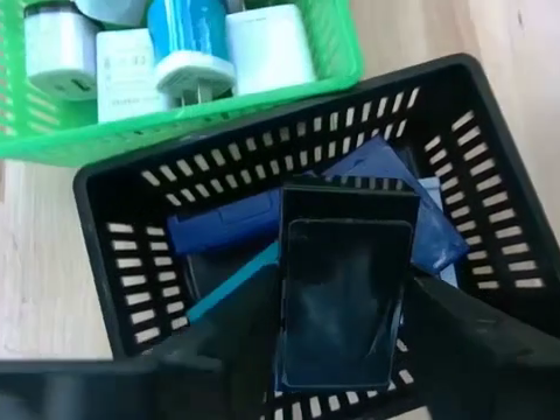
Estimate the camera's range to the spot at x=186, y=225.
0.150 m
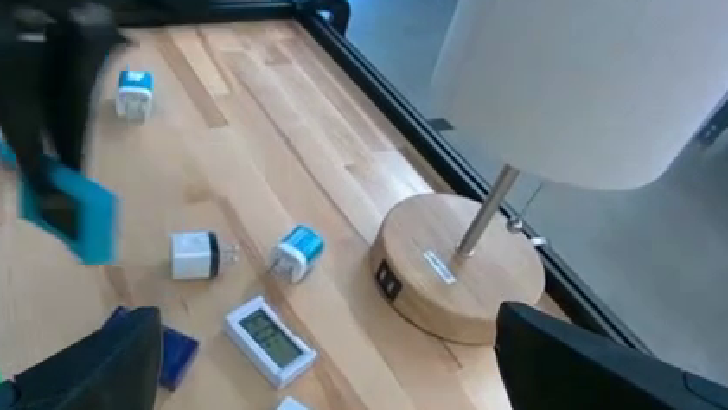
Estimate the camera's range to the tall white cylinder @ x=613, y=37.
0.283 m
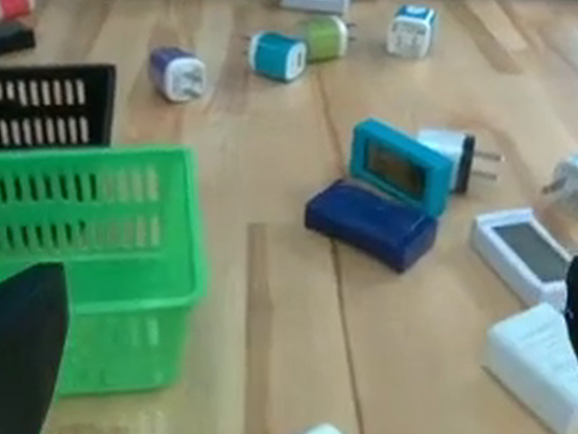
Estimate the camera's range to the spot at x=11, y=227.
0.342 m
